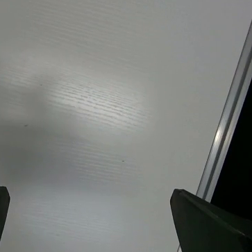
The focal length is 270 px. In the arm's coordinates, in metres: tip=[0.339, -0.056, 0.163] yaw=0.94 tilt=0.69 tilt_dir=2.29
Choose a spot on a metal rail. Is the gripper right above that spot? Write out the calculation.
Metal rail: pixel (230, 124)
Spot straight below the gripper: (61, 146)
Offset right in the picture ~ 0.223 m
Offset up in the picture ~ 0.022 m
Picture right, in the arm's axes = (cos(yaw), sin(yaw)) = (cos(0.94), sin(0.94)) = (0.590, 0.808)
Picture up, in the arm's axes = (-sin(yaw), cos(yaw)) = (-0.808, 0.590)
Move = offset right * picture right + offset up * picture up = 0.223 * (0.590, 0.808) + 0.022 * (-0.808, 0.590) = (0.114, 0.193) m
Target = tip + move = (0.339, -0.056) + (0.114, 0.193) = (0.453, 0.137) m
Distance to move = sqrt(0.114**2 + 0.193**2) = 0.224 m
Lined up (within 0.02 m)? 0.224 >= 0.02, so no
